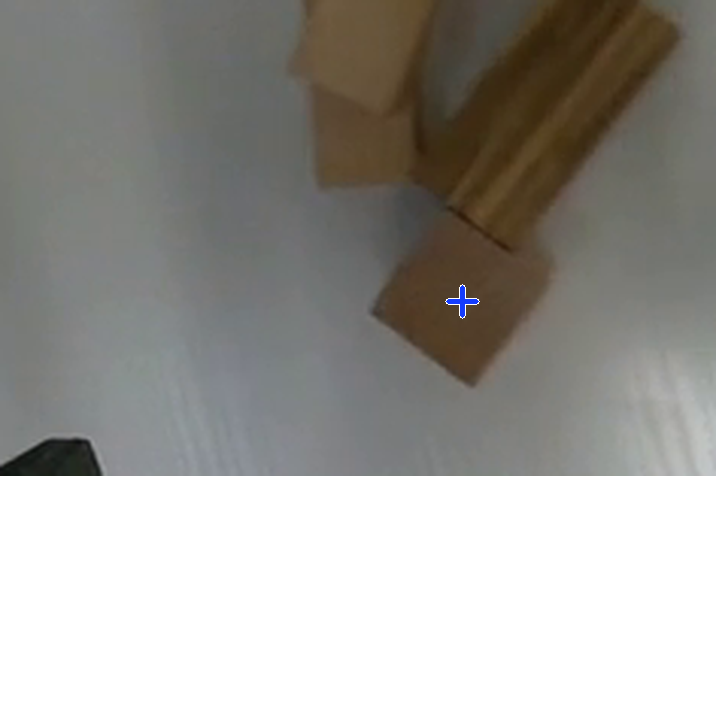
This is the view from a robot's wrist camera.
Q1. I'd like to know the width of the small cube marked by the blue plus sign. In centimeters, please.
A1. Roughly 2.9 centimeters.

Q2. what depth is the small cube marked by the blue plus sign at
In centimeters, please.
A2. It's roughly 26.8 centimeters from the lens.

